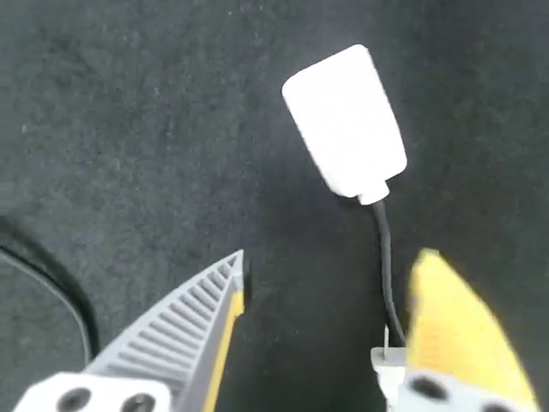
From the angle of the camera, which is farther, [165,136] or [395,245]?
[395,245]

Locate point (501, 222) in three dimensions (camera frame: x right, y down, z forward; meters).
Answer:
(0.108, 0.009, 0.180)

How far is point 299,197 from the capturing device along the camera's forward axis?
16.4 centimetres

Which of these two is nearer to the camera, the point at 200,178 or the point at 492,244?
the point at 200,178

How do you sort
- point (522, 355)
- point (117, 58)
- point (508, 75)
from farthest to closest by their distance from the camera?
point (522, 355) → point (508, 75) → point (117, 58)

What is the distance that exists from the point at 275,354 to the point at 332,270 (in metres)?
0.045

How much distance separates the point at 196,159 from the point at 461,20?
124 millimetres

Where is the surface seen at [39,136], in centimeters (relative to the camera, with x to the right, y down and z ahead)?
(-8.5, -2.5, 14.6)

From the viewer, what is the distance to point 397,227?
0.173 m

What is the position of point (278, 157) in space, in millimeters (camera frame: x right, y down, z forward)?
(5, -19, 160)

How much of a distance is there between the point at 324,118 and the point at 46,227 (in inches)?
4.49

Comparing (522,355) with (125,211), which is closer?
(125,211)

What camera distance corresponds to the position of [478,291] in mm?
184

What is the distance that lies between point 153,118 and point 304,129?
0.059 metres

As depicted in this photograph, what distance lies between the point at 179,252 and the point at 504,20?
168 millimetres

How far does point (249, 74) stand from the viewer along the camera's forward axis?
0.153 metres

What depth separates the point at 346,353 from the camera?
0.179 meters

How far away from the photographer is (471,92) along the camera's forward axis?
16.8 centimetres

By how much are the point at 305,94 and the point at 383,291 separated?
9.5 centimetres

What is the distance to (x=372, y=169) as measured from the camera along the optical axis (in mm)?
149

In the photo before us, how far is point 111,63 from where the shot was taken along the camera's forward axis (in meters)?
0.146

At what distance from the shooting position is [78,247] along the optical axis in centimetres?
15.4

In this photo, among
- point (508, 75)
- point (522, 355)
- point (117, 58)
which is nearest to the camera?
point (117, 58)
